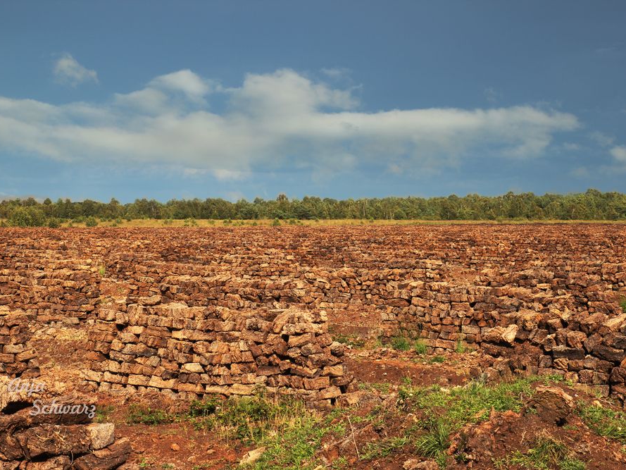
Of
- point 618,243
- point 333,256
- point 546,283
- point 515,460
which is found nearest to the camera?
point 515,460

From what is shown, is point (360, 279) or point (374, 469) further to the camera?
point (360, 279)

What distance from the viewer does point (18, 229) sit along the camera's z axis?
60.0m

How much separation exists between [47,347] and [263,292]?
7.43m

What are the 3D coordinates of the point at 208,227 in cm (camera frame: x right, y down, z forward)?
(-1796, -119, 7343)

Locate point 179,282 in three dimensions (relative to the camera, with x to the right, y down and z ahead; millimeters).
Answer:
(-5966, 2124, 19125)

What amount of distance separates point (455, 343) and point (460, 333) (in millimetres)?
487

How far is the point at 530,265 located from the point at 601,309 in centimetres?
1171

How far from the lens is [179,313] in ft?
32.5

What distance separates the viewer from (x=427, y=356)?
12.5 metres

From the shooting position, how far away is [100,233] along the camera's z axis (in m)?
53.7

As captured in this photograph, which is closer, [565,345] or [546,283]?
[565,345]

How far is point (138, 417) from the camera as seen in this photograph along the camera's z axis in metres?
8.22

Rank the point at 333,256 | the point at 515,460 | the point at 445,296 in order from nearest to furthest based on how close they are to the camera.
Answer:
the point at 515,460 < the point at 445,296 < the point at 333,256

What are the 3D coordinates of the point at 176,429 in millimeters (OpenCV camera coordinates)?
(-2520, 3593, 7871)

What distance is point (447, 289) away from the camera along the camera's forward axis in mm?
14886

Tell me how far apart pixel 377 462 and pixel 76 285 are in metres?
15.3

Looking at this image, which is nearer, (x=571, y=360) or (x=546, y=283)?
(x=571, y=360)

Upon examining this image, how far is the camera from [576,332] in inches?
367

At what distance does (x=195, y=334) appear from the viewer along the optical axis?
31.0 feet

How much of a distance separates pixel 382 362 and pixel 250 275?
42.6 ft

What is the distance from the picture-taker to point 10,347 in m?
10.4

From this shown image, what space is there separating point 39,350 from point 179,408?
6.45 metres
